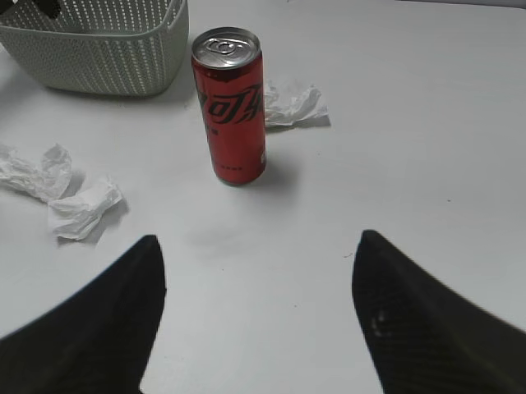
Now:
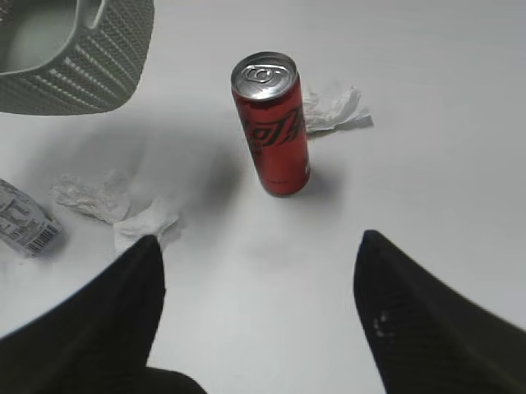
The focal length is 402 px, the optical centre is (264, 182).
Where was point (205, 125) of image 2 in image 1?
[161, 112]
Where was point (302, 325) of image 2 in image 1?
[246, 314]
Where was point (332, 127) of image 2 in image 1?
[290, 123]
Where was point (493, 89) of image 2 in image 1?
[444, 102]
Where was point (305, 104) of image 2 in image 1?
[265, 95]
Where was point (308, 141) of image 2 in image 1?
[266, 133]
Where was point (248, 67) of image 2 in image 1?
[210, 40]
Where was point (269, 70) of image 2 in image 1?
[231, 43]
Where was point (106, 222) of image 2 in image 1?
[40, 200]
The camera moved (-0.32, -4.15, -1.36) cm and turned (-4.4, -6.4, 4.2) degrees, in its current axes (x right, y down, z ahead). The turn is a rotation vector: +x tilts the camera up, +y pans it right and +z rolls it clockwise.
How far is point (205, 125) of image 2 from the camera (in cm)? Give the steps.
In image 1: (161, 112)
Lens distortion: small
Without the rotation = (161, 112) rotated by (4.4, 6.4, -4.2) degrees = (201, 88)
Parallax in y = 88 - 125 = -37 px
Pixels from centre = 88 - 182 = -94 px
Depth = (focal length × move down - pixels from centre × move ahead) / parallax = (402 × (-4.15) - (-94) × (-1.36)) / (-37) = (-1668.3 - 127.84) / (-37) = -1796.14 / (-37) = 48.5 cm
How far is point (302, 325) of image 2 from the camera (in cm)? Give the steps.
In image 1: (246, 314)
Lens distortion: small
Without the rotation = (246, 314) rotated by (4.4, 6.4, -4.2) degrees = (299, 280)
Parallax in y = 280 - 325 = -45 px
Pixels from centre = 280 - 182 = 98 px
Depth = (focal length × move down - pixels from centre × move ahead) / parallax = (402 × (-4.15) - 98 × (-1.36)) / (-45) = (-1668.3 - (-133.28)) / (-45) = -1535.02 / (-45) = 34.1 cm
